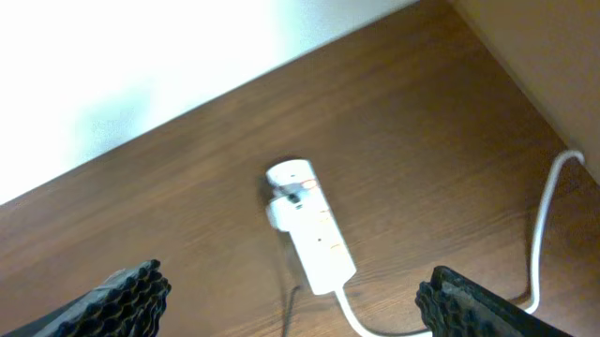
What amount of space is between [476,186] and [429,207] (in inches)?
3.02

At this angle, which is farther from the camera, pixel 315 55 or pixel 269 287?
pixel 315 55

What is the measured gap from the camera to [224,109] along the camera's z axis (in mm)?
579

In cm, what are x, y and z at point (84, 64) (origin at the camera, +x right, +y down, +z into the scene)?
(-29.2, -14.3, 41.4)

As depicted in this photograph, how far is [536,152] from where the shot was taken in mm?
456

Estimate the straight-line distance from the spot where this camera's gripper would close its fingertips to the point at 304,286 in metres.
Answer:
0.39

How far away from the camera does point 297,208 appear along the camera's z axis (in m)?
0.44

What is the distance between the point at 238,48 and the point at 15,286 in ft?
1.94

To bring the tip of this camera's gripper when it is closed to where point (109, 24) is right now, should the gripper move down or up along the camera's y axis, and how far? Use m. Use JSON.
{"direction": "up", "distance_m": 0.216}

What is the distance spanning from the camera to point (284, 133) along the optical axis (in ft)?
1.77

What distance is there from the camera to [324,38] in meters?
0.56

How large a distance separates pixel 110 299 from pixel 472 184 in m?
0.50

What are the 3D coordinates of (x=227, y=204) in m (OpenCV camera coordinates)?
(-0.120, 0.063, 0.522)

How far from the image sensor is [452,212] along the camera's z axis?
45.3 centimetres

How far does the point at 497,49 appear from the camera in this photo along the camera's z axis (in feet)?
1.63

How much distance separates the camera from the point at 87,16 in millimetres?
362

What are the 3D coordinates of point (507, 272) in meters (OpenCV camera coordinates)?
(0.292, 0.146, 0.419)

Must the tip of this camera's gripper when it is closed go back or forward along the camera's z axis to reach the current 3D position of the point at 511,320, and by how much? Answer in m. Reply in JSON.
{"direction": "back", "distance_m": 0.034}

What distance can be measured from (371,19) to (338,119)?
21.1 centimetres

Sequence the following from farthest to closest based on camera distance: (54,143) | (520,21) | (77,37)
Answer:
(54,143) → (520,21) → (77,37)

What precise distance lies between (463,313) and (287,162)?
0.43 m

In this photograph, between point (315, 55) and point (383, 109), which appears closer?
point (383, 109)

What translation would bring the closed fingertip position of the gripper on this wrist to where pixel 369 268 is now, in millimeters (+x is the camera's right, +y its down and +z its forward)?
(108, 114, 357)

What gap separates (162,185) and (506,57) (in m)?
0.62

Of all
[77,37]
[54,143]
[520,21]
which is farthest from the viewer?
[54,143]

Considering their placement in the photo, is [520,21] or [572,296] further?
[520,21]

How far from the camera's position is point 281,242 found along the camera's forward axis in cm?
48.6
